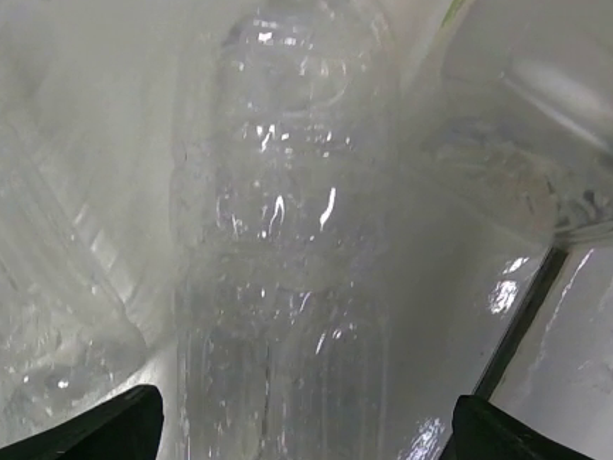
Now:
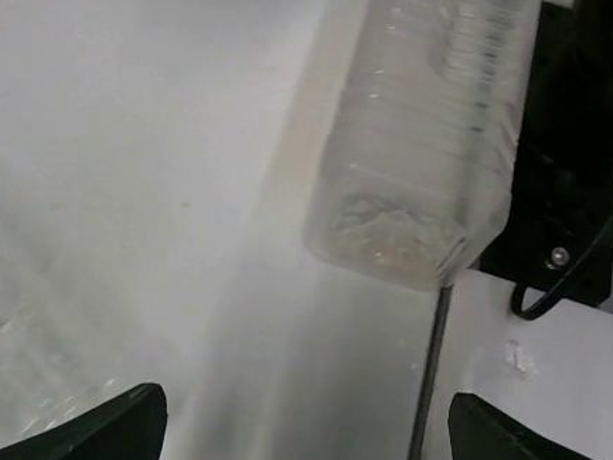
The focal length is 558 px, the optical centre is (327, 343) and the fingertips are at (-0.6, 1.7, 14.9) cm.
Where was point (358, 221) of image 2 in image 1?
[476, 144]
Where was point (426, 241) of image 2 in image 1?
[561, 191]
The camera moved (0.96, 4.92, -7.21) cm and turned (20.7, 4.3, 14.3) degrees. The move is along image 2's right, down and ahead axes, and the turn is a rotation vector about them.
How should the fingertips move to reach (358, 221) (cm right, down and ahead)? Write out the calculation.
In image 1: (476, 144)
Lens distortion: small
Corrected for the turn = (476, 144) rotated by (-20.7, -4.3, -14.3) degrees = (398, 330)
Shift in y = 330 − 221 = 109 px
Pixels from centre = 330 − 343 = -13 px
Depth = (focal length × move down − pixels from centre × move ahead) / shift = (558 × 4.92 − (-13) × (-7.21)) / 109 = (2745.36 − 93.73) / 109 = 2651.63 / 109 = 24.3 cm
Right of the camera = (x − centre x) × depth / focal length = (358 − 327) × 24.3 / 558 = 1.4 cm
Down from the camera = (y − centre y) × depth / focal length = (221 − 343) × 24.3 / 558 = -5.3 cm
From the fingertips = (right, down, depth) − fingertips = (1.4, -5.3, 24.3) − (-0.6, 1.7, 14.9) = (2.0, -7.0, 9.4) cm
Between the fingers? no
